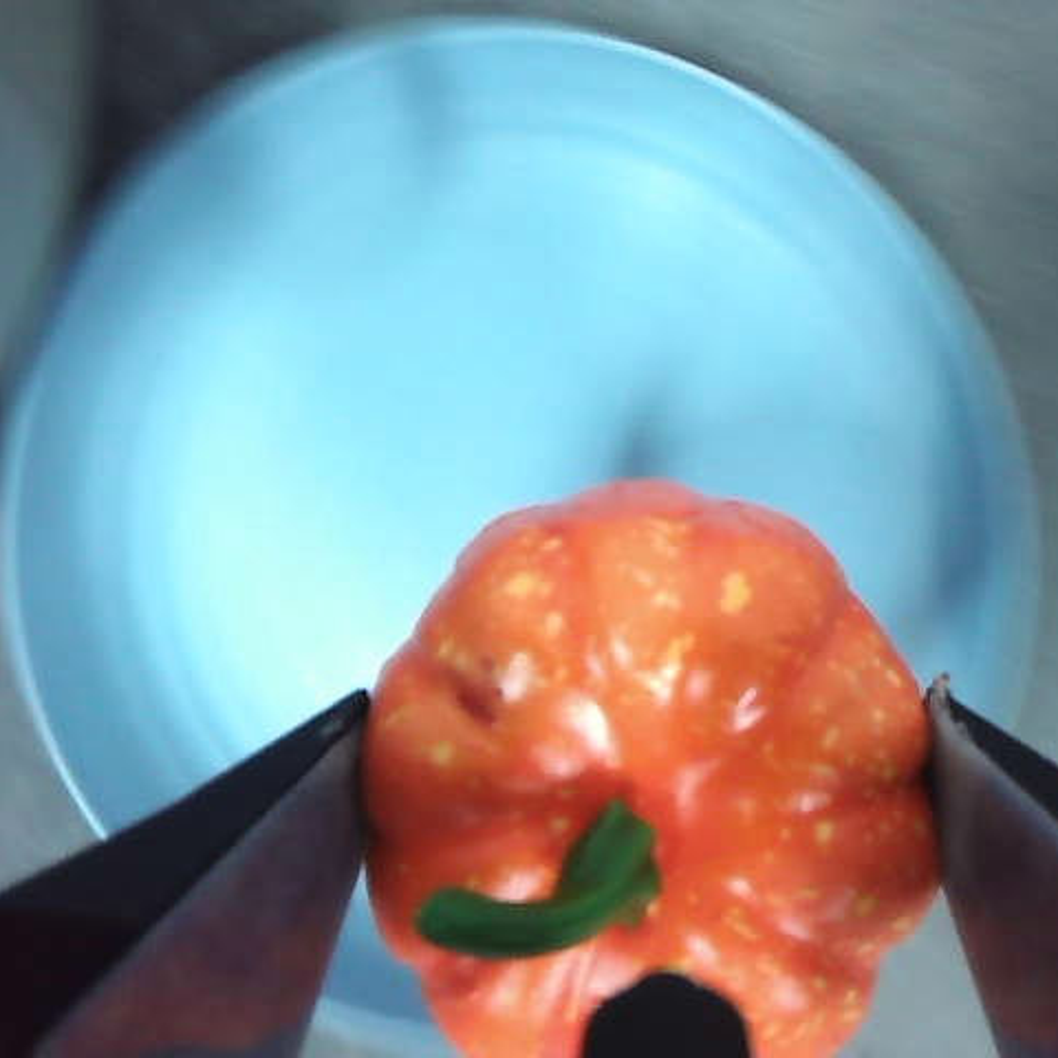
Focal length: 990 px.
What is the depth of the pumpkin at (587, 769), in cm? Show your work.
Actual span ~ 6.5 cm
Opposite edges: (366, 769), (922, 769)
Apparent span = 922 - 366 = 556 px
Depth = focal length * actual span / apparent span = 990 * 6.5 / 556 = 11.6 cm
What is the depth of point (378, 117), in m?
0.206
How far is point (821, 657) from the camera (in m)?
0.113
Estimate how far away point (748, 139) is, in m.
0.206
